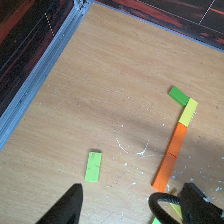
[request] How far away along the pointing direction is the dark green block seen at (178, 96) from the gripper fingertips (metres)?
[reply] 0.325
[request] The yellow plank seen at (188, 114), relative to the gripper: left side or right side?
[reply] right
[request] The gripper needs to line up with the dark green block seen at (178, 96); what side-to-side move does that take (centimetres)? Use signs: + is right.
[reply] 15.5
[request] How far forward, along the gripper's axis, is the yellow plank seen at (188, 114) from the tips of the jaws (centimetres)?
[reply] 29.0
